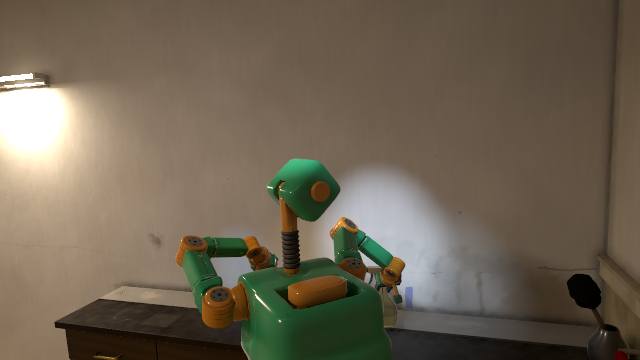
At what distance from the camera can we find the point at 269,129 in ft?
5.841

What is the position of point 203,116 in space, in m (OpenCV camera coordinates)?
(-0.512, -0.279, 1.865)

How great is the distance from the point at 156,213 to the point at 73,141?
0.573 m

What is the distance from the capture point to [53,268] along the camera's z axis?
2269 millimetres

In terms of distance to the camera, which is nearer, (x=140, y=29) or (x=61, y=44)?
(x=140, y=29)

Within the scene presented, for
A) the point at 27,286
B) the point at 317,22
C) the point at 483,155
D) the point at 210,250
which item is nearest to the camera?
the point at 210,250

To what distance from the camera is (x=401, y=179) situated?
1.646 meters

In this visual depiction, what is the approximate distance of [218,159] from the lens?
187.4 centimetres

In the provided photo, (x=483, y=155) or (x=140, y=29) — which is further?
(x=140, y=29)

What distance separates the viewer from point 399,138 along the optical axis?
63.99 inches

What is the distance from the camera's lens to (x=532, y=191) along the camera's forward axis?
1513 mm

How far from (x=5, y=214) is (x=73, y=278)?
54.0 centimetres

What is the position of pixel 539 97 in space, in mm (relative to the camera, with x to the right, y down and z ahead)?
(757, -285, 1463)

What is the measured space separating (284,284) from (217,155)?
104.2cm

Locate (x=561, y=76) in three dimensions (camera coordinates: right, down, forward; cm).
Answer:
(81.7, -35.0, 143.4)

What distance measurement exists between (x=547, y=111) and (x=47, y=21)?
223.9 centimetres

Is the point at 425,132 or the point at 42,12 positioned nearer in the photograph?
the point at 425,132

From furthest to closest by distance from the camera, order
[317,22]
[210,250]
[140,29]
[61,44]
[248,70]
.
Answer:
1. [61,44]
2. [140,29]
3. [248,70]
4. [317,22]
5. [210,250]

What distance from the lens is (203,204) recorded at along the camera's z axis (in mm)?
1931

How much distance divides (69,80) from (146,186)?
0.647 meters

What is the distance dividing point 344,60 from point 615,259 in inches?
45.87

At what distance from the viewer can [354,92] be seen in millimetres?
1651

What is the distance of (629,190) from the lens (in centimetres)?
128.1
